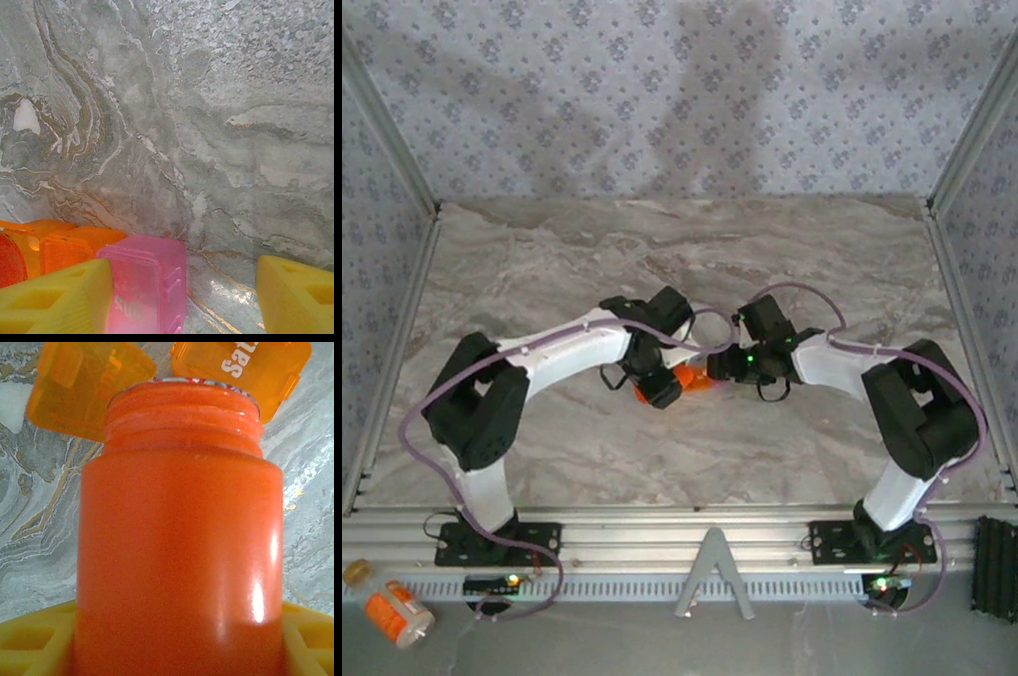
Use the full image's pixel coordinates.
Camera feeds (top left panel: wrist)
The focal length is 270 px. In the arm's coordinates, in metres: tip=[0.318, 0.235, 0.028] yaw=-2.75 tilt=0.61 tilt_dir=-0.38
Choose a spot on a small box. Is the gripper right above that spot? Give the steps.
Small box: at (145, 285)
Spot straight below the gripper: (184, 270)
Gap right in the image: about -0.009 m
Gap up in the image: about -0.003 m
Image right, in the arm's axes = (cos(yaw), sin(yaw)) = (cos(-2.75), sin(-2.75)) = (-0.924, -0.382)
Image up, in the arm's axes = (-sin(yaw), cos(yaw)) = (0.382, -0.924)
Move = gap right * image right + gap up * image up = -0.009 * (-0.924, -0.382) + (-0.003) * (0.382, -0.924) = (0.007, 0.006) m
Goal = tip + move = (0.318, 0.235) + (0.007, 0.006) = (0.325, 0.241) m
Distance to move = sqrt(0.007^2 + 0.006^2) = 0.009 m
Lined up (within 0.02 m)? 0.009 < 0.02, so yes
